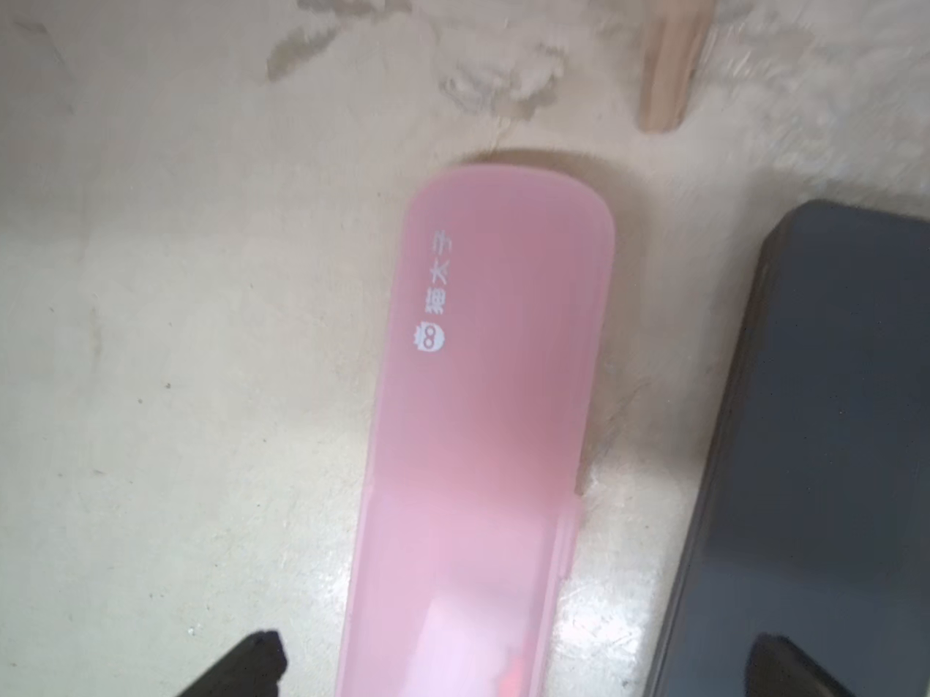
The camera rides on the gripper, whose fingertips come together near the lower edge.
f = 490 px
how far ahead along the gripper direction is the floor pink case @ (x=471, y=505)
Counting only the direction the gripper points, the floor pink case @ (x=471, y=505) is ahead of the jaw tips by 7.8 cm.
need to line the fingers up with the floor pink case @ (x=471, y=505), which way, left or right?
Relative to my fingers, the floor pink case @ (x=471, y=505) is on my left.
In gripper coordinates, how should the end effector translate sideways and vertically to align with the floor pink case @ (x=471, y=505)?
To center the floor pink case @ (x=471, y=505) on the tool axis, the gripper moves 1.7 cm to the left and 2.7 cm down.
